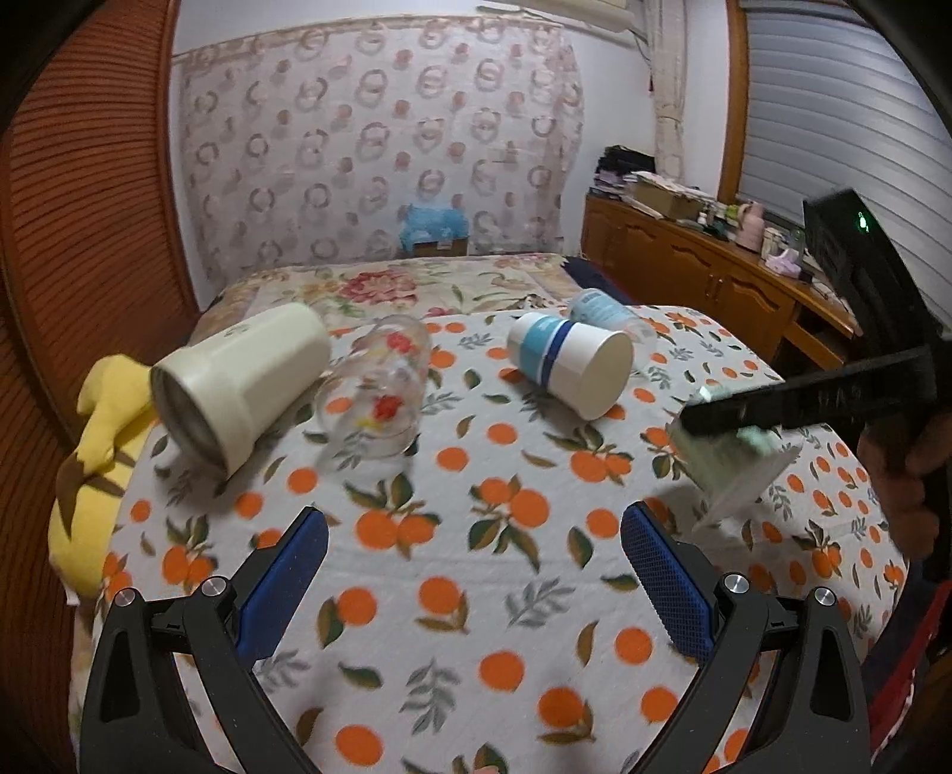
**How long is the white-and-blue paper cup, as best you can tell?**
That's around 10.1 centimeters.

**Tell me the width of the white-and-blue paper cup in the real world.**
6.0 centimeters, roughly.

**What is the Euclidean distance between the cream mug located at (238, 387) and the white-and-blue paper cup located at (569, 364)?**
It comes to 21.6 centimeters.

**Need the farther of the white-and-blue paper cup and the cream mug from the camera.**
The white-and-blue paper cup, it's more distant.

